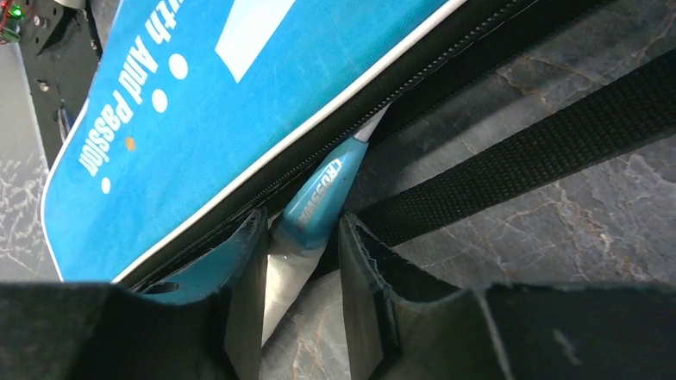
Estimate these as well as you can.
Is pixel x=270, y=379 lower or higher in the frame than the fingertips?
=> lower
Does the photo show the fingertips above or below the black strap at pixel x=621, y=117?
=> below
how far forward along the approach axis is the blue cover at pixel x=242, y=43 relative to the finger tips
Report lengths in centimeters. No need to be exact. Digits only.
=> 8
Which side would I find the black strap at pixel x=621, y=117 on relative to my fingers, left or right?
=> right
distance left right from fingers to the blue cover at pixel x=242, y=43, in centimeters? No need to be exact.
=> left by 3
